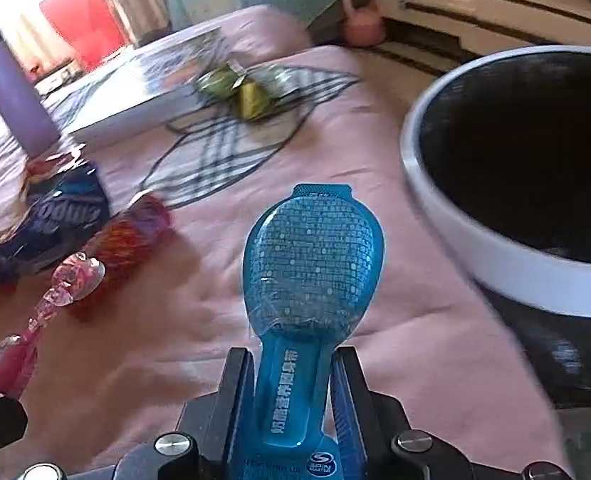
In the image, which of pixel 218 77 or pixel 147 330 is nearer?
pixel 147 330

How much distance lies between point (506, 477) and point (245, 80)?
292 mm

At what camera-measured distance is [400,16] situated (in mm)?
1304

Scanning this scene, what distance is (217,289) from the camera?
0.207 m

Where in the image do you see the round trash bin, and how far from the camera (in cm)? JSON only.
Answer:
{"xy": [584, 271], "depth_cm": 12.4}

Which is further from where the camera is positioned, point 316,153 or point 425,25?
point 425,25

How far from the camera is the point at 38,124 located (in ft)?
1.497

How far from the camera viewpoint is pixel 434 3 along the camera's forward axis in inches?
44.08

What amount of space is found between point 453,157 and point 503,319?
110mm

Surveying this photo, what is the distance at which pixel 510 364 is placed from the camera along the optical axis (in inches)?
5.31

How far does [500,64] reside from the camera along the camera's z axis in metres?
0.237

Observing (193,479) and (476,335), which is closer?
(193,479)

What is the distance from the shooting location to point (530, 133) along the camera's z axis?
0.837ft

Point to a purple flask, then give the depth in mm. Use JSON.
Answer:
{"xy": [12, 94], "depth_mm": 421}

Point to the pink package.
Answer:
(50, 308)

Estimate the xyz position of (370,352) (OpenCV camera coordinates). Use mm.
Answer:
(28, 41, 155)

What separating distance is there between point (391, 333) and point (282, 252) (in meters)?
0.060

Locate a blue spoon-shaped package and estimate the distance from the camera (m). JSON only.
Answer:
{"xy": [311, 256], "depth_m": 0.122}

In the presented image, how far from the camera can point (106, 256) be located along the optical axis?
224 mm

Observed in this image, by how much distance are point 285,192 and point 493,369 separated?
0.147m

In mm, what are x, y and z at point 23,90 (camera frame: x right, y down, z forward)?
(-324, -181, 431)
